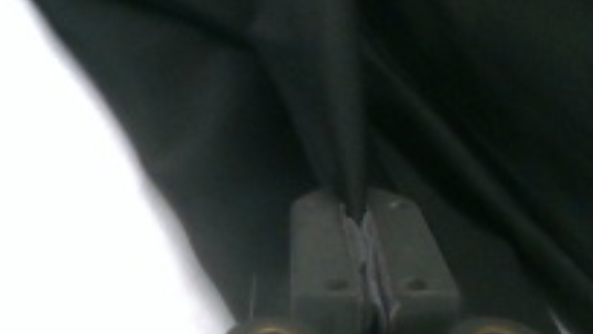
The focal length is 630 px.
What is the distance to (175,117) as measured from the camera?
17.8 centimetres

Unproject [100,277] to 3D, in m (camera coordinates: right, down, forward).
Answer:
(-0.046, 0.026, 0.146)

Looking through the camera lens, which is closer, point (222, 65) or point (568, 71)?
point (222, 65)

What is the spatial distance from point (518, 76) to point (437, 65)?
35 millimetres

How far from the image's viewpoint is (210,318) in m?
0.149

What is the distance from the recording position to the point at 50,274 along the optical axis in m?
0.143

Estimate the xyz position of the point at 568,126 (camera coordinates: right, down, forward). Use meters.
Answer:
(0.104, -0.015, 0.243)

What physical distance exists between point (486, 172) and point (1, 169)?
15.3cm

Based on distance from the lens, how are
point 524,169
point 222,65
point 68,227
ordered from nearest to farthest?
point 68,227
point 222,65
point 524,169

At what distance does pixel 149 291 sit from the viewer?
148 millimetres

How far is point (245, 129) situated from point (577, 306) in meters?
0.120

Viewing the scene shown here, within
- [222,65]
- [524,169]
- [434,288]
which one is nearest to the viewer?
[434,288]

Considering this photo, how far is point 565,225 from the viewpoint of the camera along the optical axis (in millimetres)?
219

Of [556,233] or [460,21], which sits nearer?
[556,233]

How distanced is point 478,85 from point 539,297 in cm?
8.3

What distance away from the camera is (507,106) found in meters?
0.240

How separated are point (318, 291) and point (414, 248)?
0.058 ft

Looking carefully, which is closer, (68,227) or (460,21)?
(68,227)

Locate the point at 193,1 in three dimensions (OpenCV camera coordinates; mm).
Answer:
(-32, -51, 198)

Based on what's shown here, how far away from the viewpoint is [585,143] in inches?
9.49

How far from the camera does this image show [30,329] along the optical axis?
0.135 meters

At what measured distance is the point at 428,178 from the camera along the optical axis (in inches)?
8.54
